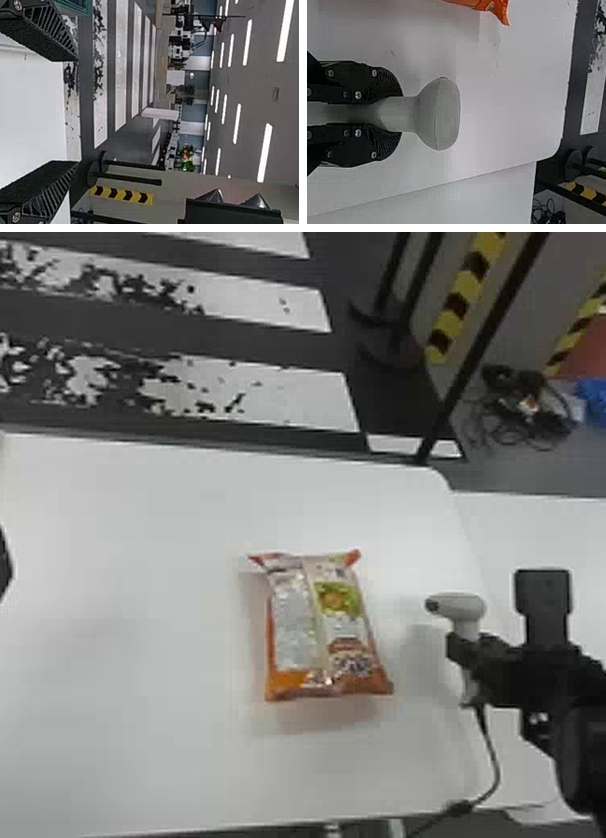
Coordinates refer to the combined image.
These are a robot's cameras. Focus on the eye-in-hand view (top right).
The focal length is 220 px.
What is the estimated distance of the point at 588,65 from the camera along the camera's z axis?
196.9cm

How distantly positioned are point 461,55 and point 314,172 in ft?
0.712

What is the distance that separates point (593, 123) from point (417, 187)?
95.74 inches

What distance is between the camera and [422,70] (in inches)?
10.54

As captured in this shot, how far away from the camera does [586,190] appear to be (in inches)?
74.88

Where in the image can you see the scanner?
(439, 114)

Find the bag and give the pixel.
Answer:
(482, 0)

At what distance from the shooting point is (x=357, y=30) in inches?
8.81

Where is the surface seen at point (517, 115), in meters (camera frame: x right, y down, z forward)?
(0.109, 0.007, 0.377)

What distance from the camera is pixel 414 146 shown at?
0.276m

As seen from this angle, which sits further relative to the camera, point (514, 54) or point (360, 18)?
point (514, 54)

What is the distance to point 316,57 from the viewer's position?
209 millimetres

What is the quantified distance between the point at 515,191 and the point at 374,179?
329 mm

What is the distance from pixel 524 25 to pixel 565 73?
0.514 ft

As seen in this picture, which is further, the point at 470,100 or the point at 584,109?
the point at 584,109

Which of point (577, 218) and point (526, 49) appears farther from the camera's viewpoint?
point (577, 218)

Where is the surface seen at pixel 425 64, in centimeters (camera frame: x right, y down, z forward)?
(-3.9, -5.9, 26.8)

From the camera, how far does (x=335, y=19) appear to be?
0.697 ft

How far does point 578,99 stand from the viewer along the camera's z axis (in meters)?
1.957
